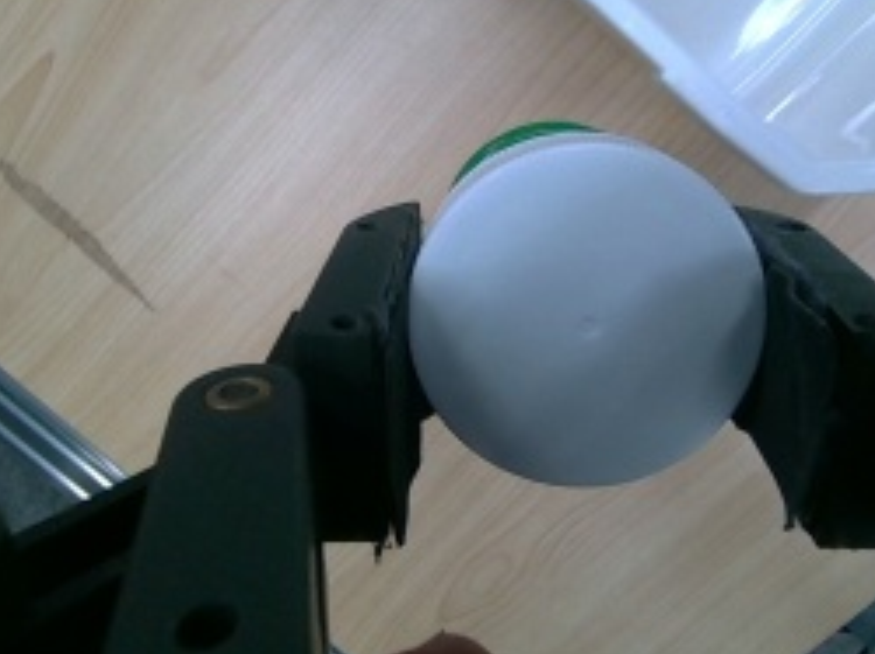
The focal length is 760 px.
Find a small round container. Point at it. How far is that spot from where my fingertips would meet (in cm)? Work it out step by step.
Where the fingertips would meet: pixel (562, 306), depth ≈ 11.4 cm
Small round container: pixel (586, 330), depth ≈ 8.9 cm
Ahead = object depth - fingertip depth = 8.9 - 11.4 = -2.5 cm
Right of the fingertips ≈ 0.1 cm
Down from the fingertips ≈ 0.1 cm
Distance = √(ahead² + right² + down²) = √((-2.5)² + 0.1² + 0.1²) = 2.5 cm
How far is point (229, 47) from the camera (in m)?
0.292
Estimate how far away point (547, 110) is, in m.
0.287
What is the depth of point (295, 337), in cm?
7.5
